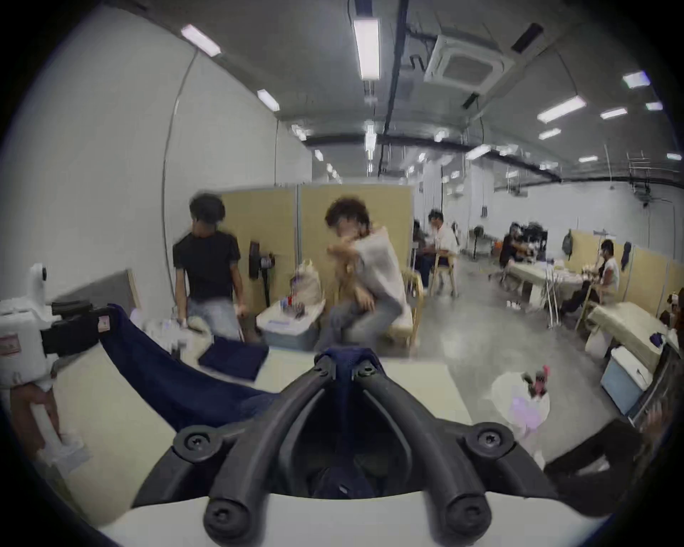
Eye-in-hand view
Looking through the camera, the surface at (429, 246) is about 285 centimeters away.
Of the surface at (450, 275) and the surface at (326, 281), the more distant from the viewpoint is the surface at (450, 275).
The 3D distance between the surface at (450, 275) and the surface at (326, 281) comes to 200 centimeters.
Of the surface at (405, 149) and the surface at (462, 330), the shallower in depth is the surface at (462, 330).
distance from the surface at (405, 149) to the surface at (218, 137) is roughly 582 centimeters
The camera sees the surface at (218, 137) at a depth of 172 centimeters.
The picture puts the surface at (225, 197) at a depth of 170 centimeters.
